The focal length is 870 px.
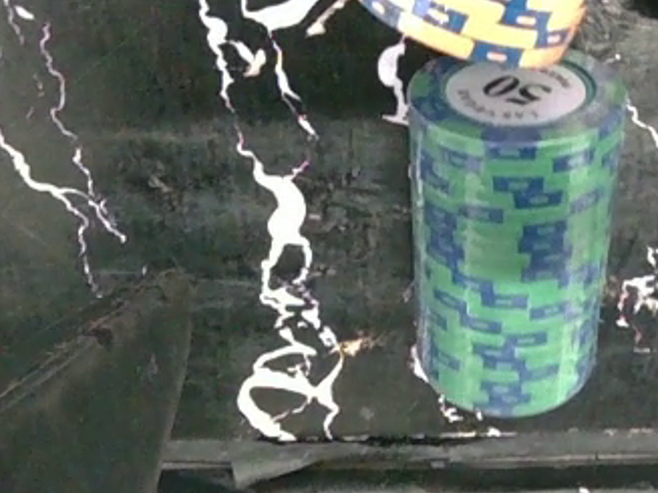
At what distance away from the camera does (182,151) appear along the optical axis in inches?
7.55

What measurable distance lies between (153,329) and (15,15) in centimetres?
7.5

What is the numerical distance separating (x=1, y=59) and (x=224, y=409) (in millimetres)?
109

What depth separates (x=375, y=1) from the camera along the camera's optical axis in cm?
13.4

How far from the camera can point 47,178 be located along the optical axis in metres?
0.198

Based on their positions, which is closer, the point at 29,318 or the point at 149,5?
the point at 149,5

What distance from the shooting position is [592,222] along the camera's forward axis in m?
0.155

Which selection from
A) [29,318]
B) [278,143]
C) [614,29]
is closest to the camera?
[614,29]

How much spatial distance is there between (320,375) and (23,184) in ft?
0.286

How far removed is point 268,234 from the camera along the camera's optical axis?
0.204m

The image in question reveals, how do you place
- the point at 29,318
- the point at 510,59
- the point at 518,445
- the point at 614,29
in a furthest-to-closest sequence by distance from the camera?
1. the point at 518,445
2. the point at 29,318
3. the point at 614,29
4. the point at 510,59

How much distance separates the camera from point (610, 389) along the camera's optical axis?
0.233 meters

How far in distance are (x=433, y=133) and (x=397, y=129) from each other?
37 mm

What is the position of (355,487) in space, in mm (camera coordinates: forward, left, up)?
(271, -9, -73)

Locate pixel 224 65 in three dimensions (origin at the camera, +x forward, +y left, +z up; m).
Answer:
(0.178, 0.021, 0.037)

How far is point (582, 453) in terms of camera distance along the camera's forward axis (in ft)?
0.858

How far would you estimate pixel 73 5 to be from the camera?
0.172 m

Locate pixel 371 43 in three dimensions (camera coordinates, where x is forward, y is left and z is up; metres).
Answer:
(0.173, -0.009, 0.041)

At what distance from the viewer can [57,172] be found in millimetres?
197

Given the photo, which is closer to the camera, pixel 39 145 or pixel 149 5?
pixel 149 5

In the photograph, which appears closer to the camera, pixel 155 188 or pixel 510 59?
pixel 510 59

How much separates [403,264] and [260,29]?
0.067m
